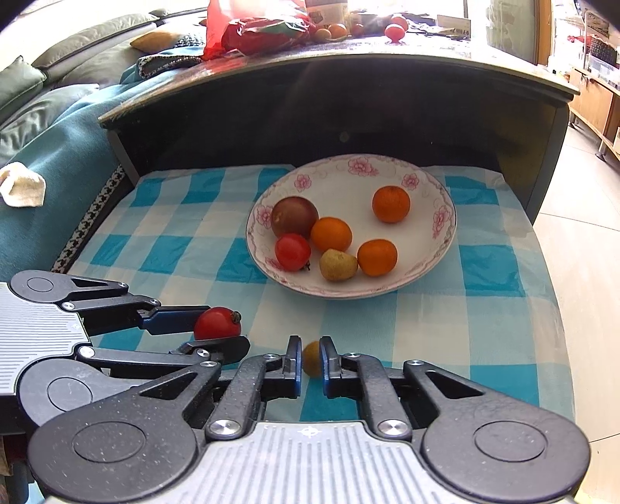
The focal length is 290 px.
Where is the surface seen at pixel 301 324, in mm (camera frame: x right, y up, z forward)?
(-6, -38, 216)

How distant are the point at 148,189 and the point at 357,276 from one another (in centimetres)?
35.4

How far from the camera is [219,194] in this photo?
34.2 cm

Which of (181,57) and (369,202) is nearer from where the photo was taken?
(369,202)

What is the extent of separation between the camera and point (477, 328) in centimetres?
18.1

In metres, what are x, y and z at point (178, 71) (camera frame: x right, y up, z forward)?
(-0.317, 0.488, 0.514)

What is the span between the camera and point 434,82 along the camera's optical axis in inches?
8.46

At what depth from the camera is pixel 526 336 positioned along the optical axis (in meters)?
0.17

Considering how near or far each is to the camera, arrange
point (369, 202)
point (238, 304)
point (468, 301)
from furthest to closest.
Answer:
point (369, 202)
point (238, 304)
point (468, 301)

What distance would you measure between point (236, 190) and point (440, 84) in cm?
26.3

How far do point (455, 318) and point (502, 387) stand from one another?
0.06m

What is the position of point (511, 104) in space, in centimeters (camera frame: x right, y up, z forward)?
(20.8, 17.5, 20.3)

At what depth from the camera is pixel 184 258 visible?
28.8 centimetres

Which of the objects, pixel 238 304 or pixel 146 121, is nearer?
pixel 238 304

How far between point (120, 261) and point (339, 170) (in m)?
0.29

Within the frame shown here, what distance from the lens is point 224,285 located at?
25.6 cm

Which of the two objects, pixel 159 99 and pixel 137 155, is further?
pixel 137 155

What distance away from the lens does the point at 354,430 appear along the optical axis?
2.20 inches

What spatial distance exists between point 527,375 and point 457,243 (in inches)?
5.09

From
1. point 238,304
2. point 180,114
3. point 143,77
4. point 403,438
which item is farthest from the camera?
point 143,77

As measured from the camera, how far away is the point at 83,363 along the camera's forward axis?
89mm

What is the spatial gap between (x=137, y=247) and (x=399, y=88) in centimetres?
35.1

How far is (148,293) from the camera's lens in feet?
0.88
